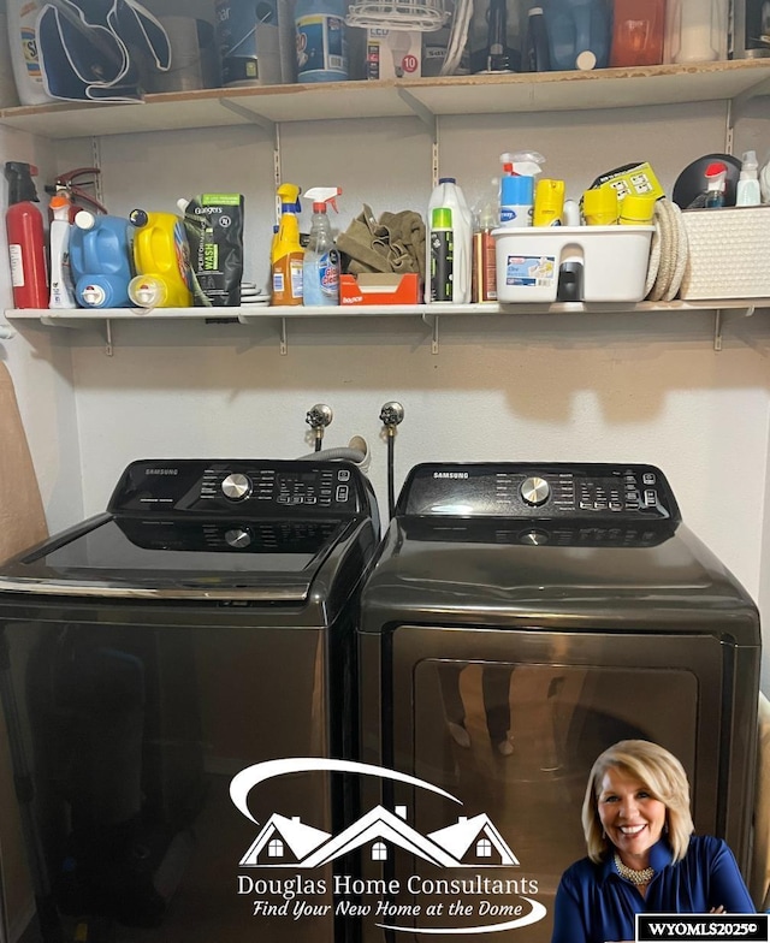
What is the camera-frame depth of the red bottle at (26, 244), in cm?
200.6
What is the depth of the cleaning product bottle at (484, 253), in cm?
187.2
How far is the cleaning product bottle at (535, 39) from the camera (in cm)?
176.9
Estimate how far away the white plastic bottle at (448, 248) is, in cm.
185.0
